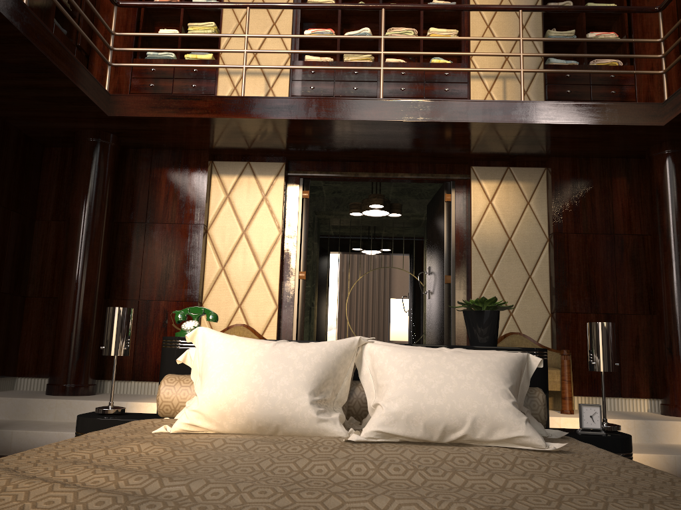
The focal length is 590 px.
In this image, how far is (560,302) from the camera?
4.42 meters

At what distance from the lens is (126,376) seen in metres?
4.43

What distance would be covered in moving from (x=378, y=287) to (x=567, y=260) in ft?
7.99

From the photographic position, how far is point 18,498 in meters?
0.85

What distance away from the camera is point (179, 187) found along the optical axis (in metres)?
4.67

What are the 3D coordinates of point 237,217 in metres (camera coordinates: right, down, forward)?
(-0.82, -0.30, 4.72)

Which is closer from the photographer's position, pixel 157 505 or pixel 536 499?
pixel 157 505

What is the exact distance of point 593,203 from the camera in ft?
14.9

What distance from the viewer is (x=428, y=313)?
17.5 ft

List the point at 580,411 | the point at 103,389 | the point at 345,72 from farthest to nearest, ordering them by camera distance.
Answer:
the point at 345,72 > the point at 103,389 > the point at 580,411

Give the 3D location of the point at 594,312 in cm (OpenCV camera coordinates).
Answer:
(190, 43, 440)

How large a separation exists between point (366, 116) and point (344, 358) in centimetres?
266

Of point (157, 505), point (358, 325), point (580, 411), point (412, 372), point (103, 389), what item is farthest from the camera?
point (358, 325)

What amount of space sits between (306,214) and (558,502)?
4045 millimetres

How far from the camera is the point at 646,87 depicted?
4843mm

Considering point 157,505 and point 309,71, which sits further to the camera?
point 309,71

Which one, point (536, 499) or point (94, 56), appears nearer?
point (536, 499)

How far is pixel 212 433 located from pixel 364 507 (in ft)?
2.80

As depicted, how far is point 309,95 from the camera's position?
16.2ft

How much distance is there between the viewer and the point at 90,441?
1.42 m

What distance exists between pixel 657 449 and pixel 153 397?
3233 millimetres

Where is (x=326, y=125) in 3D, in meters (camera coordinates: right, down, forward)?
(-0.10, -0.91, 4.15)

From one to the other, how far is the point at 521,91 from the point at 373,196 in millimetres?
1685
